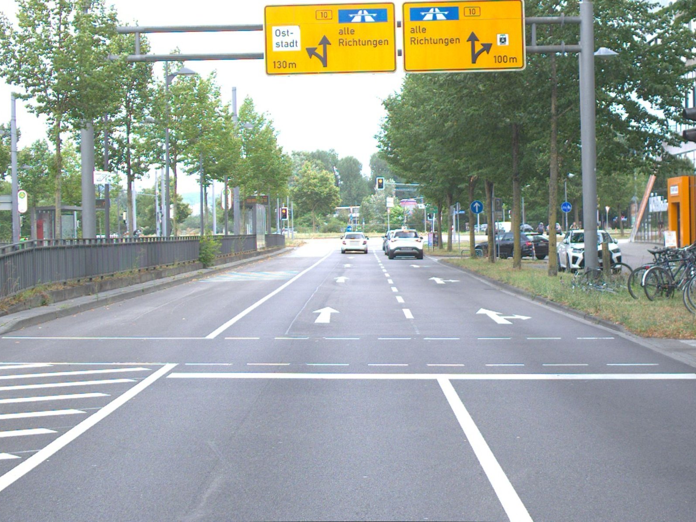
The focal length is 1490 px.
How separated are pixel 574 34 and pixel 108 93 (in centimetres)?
1486

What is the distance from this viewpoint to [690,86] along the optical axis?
44.0 meters

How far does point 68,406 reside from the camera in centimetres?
1278

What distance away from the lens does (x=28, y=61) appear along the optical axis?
32.3m

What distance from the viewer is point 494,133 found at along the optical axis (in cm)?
5172

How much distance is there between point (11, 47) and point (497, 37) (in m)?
11.7

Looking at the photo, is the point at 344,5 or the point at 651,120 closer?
the point at 344,5

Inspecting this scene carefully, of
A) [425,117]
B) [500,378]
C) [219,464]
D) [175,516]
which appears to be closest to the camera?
[175,516]

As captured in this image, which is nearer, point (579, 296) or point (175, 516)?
point (175, 516)

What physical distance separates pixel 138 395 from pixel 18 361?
3643mm

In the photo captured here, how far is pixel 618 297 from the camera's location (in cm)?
2920

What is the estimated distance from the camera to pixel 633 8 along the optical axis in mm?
39166

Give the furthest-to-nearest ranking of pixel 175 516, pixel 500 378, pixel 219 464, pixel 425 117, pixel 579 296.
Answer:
pixel 425 117, pixel 579 296, pixel 500 378, pixel 219 464, pixel 175 516

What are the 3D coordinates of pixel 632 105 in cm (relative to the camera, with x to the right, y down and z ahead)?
(800, -433, 4185)

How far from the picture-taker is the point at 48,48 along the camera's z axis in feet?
104

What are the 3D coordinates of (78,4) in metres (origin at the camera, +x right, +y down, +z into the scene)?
(-5.74, -5.41, 31.73)

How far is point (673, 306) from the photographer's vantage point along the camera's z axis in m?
25.4

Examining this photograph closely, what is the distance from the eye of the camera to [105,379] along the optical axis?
49.4 feet

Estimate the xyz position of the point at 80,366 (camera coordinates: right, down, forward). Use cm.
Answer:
(-297, 116, 1656)

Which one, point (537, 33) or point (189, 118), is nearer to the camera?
point (537, 33)

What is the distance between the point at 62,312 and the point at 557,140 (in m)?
21.6

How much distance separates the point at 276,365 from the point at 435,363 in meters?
1.83

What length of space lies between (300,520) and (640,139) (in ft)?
121
